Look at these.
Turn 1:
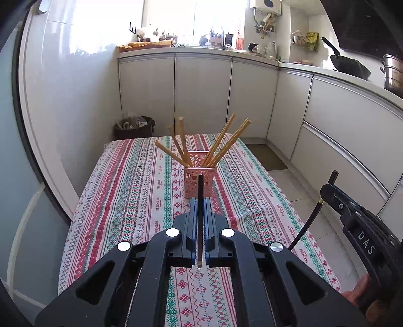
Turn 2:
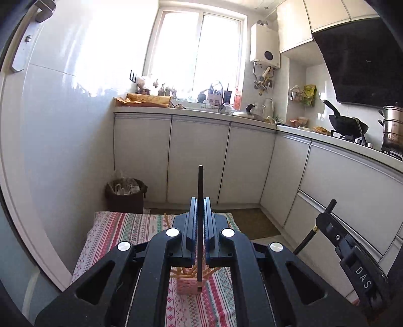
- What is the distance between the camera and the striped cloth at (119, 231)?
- approx. 480 mm
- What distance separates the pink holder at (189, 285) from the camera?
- approx. 290 mm
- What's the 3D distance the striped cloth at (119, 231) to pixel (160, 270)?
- approx. 557 mm
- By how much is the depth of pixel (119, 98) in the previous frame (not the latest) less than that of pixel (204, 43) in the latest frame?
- 473 mm
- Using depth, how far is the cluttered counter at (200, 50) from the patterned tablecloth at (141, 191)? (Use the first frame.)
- approx. 953 mm
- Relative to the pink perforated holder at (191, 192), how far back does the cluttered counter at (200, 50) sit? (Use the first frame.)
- approx. 447 mm
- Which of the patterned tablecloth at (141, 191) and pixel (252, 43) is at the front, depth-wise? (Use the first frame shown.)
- the patterned tablecloth at (141, 191)
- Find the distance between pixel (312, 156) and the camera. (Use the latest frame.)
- approx. 746 mm
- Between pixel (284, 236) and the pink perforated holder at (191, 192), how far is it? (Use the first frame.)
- approx. 256 mm
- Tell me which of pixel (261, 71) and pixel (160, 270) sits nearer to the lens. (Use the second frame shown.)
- pixel (160, 270)
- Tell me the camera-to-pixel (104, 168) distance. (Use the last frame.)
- approx. 820 mm
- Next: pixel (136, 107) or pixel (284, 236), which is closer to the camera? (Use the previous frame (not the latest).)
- pixel (284, 236)
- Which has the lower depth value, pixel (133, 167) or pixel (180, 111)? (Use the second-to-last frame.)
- pixel (133, 167)
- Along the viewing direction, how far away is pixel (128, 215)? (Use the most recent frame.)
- approx. 585 mm
